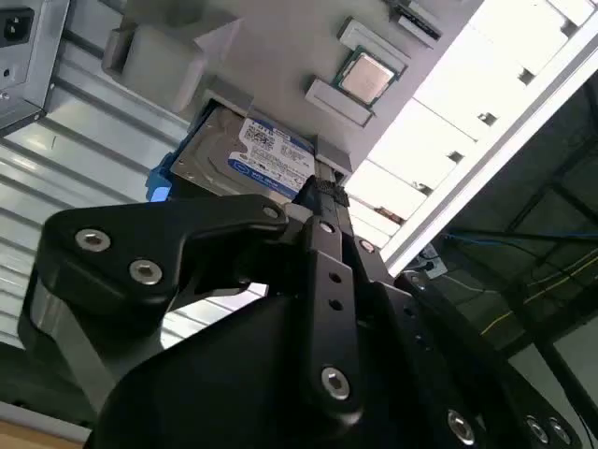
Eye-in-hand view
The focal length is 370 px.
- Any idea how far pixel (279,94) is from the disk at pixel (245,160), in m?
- About 0.10 meters.
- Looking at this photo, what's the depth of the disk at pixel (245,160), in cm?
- About 22 centimeters.
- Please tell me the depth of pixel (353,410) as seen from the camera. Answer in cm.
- About 6 centimeters.
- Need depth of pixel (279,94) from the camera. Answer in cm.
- About 30 centimeters.
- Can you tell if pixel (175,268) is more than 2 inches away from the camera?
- Yes.
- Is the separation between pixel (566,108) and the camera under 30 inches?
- No.
